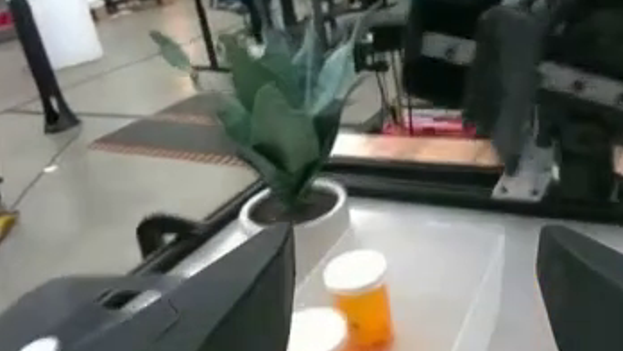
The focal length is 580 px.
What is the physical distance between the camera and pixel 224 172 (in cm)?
311.7

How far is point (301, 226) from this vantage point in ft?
1.573

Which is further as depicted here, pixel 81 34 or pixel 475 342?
pixel 81 34

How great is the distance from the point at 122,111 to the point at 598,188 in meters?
4.232

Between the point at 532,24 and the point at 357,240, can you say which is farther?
the point at 357,240

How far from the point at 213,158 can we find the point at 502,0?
10.293 feet

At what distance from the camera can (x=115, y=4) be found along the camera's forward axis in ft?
17.767

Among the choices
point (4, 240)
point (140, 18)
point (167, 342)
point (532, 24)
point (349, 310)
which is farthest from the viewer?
point (140, 18)

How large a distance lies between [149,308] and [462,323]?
0.405m

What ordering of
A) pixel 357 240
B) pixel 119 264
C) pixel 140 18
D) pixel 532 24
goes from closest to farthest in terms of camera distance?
pixel 532 24 < pixel 357 240 < pixel 119 264 < pixel 140 18

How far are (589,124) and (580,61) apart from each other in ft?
0.106

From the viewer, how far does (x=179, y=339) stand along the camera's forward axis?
6.6 cm

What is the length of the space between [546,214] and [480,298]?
0.447ft

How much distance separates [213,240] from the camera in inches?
24.79

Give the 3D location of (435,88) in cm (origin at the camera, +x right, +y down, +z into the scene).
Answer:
(6.1, -4.3, 27.8)

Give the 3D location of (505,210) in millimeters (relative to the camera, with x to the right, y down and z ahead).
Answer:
(195, 35, 568)

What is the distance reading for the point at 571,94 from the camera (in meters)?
0.247

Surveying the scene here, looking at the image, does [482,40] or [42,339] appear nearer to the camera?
[482,40]

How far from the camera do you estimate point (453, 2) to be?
0.255 meters

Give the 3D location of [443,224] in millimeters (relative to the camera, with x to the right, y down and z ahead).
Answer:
(133, 49, 576)

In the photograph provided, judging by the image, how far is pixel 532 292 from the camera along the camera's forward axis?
455mm

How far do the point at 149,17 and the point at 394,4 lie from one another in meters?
5.110

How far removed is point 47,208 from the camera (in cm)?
315.7
